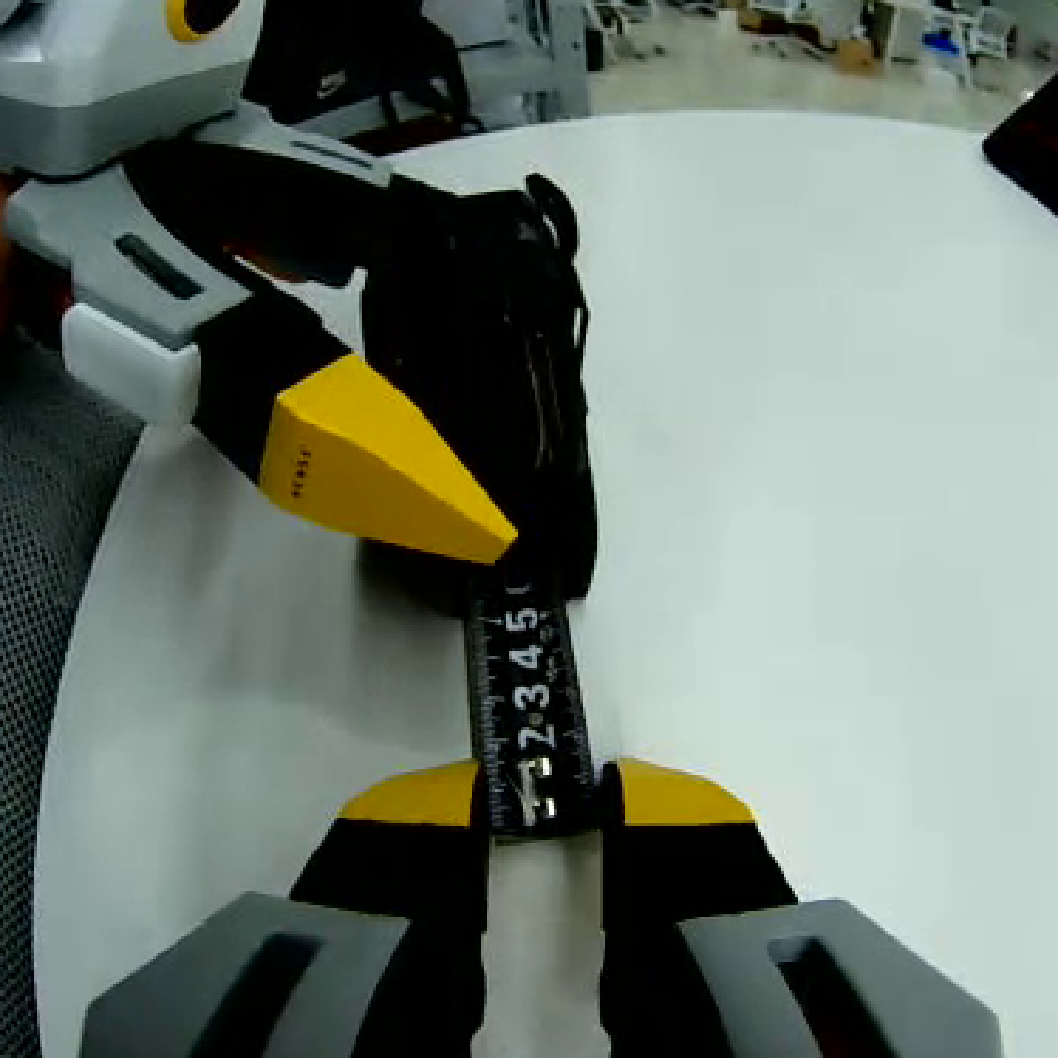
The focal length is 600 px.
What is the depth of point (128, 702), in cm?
14.2
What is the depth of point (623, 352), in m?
0.210
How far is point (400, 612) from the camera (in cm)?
15.6
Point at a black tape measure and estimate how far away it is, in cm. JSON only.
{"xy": [530, 736], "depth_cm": 10.9}
